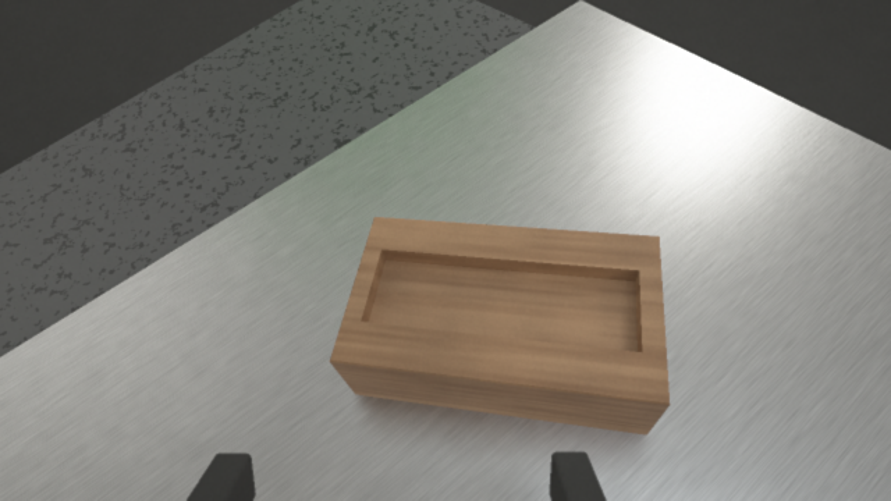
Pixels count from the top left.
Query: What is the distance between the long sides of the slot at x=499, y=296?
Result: 32 millimetres.
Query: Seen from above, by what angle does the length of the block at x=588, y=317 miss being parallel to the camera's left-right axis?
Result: 10 degrees.
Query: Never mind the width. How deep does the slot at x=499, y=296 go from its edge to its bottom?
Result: 8 millimetres.
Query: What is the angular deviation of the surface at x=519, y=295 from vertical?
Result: 90 degrees.
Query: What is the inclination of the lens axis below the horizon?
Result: 55 degrees.
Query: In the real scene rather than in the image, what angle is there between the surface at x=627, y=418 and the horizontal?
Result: 90 degrees.
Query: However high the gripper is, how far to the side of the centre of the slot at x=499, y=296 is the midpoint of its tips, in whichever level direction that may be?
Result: 71 millimetres.
